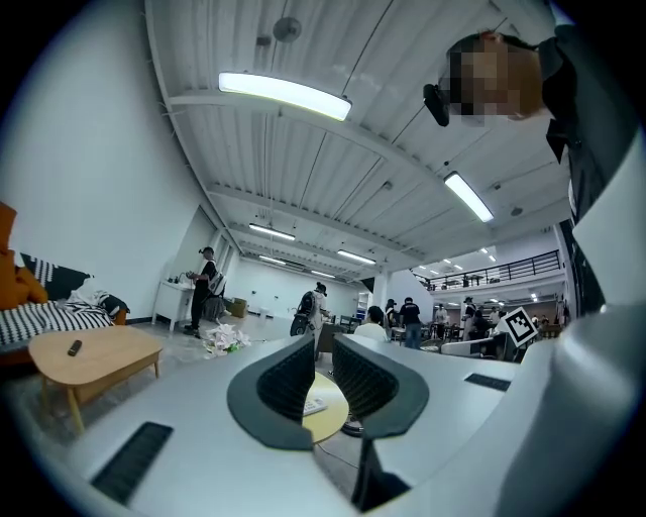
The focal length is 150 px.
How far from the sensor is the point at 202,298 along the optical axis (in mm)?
2357

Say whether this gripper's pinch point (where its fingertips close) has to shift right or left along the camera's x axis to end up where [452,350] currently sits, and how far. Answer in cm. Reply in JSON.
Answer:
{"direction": "right", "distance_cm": 23.1}

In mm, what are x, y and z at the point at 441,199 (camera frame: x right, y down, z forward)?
(1917, -981, 1965)

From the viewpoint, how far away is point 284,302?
4868mm

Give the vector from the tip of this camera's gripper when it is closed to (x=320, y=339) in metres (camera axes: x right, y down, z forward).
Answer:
(-0.013, 1.480, 2.675)

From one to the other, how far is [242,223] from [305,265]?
7.742 ft

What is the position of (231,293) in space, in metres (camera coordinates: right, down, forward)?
(-2.880, 1.046, 4.499)

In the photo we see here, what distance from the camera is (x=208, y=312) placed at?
3323 millimetres

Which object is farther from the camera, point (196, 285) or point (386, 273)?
point (386, 273)

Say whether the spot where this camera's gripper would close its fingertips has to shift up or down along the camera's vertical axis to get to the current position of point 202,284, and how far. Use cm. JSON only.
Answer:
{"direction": "down", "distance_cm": 36.8}

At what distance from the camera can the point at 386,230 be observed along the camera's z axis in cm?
324.8

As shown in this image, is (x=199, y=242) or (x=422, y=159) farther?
(x=199, y=242)

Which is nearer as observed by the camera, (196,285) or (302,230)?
(196,285)

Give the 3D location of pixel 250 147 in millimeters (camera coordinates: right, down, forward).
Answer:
(-991, -1608, 1770)

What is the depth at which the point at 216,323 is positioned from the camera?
3312 millimetres

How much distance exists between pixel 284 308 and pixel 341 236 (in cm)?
293.4

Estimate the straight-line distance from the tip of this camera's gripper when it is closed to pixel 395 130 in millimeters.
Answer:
2018

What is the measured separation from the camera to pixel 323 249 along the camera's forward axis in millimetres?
4860

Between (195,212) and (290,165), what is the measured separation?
2419 millimetres

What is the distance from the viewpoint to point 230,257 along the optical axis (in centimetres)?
460.7

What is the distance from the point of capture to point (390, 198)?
2298 mm

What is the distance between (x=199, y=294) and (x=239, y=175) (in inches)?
89.09

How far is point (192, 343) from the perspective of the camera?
70.11 inches

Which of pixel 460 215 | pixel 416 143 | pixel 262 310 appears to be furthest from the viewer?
pixel 262 310

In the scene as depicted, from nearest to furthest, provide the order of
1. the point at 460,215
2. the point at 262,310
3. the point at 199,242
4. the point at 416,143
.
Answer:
1. the point at 416,143
2. the point at 460,215
3. the point at 199,242
4. the point at 262,310

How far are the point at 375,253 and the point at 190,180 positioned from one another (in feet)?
16.16

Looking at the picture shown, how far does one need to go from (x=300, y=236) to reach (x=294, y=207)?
1.53 m
